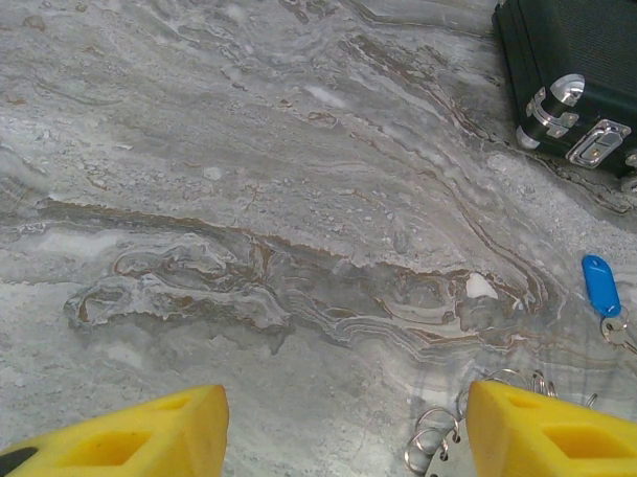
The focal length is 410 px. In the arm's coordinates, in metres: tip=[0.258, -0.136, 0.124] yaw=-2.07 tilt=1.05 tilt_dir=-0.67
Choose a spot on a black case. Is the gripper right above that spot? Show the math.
Black case: at (586, 52)
Going straight down, the gripper lands at: (276, 459)
Error right in the picture ≈ 0.197 m
Error up in the picture ≈ 0.274 m
Picture right, in the arm's axes = (cos(yaw), sin(yaw)) = (cos(-2.07), sin(-2.07)) = (-0.479, -0.878)
Picture up, in the arm's axes = (-sin(yaw), cos(yaw)) = (0.878, -0.479)
Move = error right × picture right + error up × picture up = 0.197 × (-0.479, -0.878) + 0.274 × (0.878, -0.479) = (0.146, -0.304) m
New position = tip + move = (0.258, -0.136) + (0.146, -0.304) = (0.404, -0.440) m
Distance to move = √(0.146² + (-0.304)²) = 0.337 m
Lined up (within 0.02 m)? 0.337 ≥ 0.02, so no
